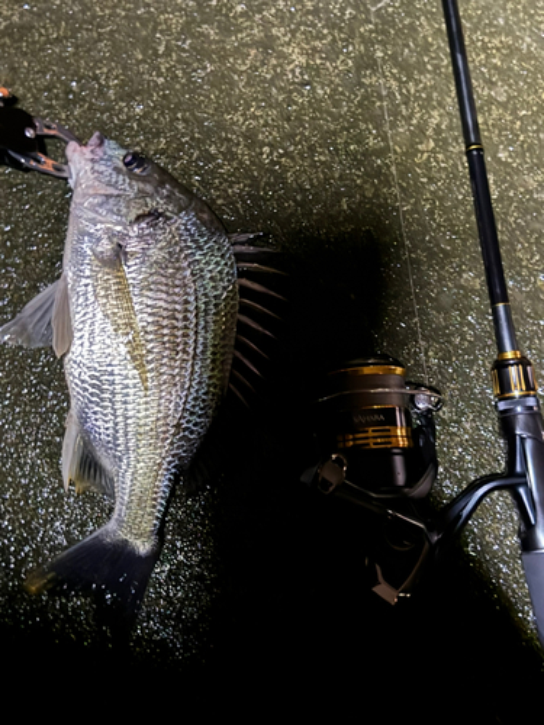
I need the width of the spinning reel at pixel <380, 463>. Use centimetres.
Something like 7.2 cm.
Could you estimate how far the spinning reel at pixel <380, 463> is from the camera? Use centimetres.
Somewhere near 44.4 cm.
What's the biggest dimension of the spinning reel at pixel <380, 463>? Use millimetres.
around 128 mm
